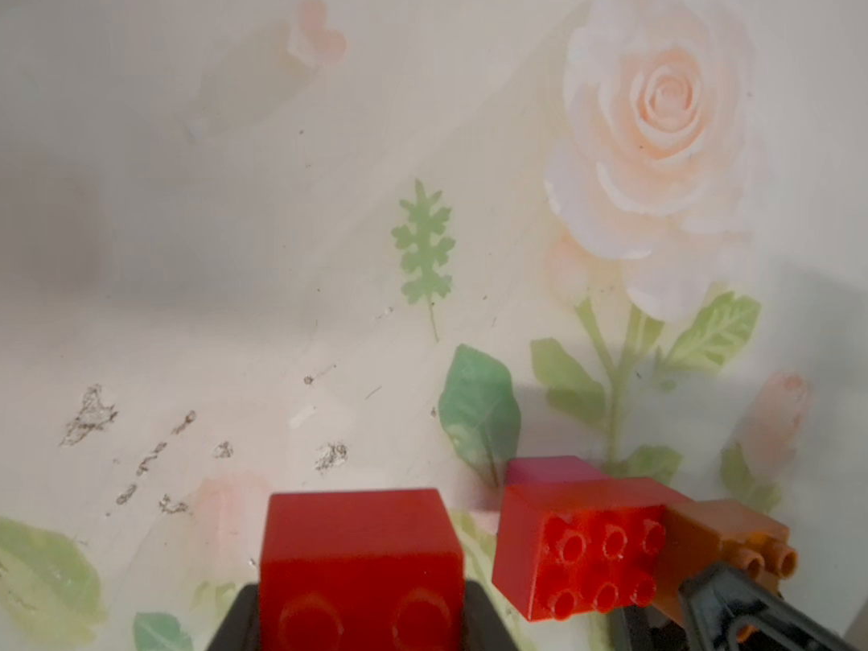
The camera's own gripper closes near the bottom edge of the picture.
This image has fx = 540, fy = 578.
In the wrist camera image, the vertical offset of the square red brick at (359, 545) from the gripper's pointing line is 2 cm up.
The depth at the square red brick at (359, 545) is 8 cm.
